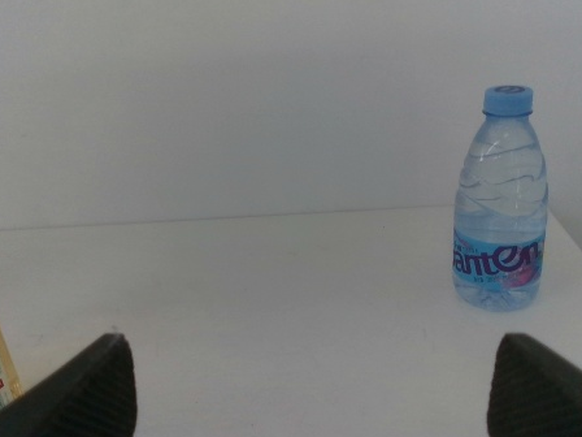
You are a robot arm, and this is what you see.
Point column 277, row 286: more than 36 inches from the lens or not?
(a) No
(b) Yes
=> (a) No
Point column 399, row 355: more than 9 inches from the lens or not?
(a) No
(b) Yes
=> (b) Yes
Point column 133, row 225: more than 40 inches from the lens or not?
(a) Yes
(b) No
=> (b) No
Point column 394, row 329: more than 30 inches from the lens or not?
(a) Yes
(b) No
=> (b) No
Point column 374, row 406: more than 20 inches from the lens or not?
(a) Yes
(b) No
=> (b) No
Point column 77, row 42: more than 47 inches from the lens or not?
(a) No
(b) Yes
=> (a) No
